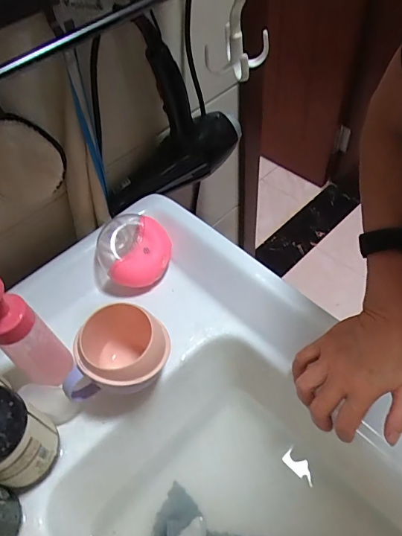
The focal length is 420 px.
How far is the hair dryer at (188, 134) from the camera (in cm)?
60.6
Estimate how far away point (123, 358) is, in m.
0.43
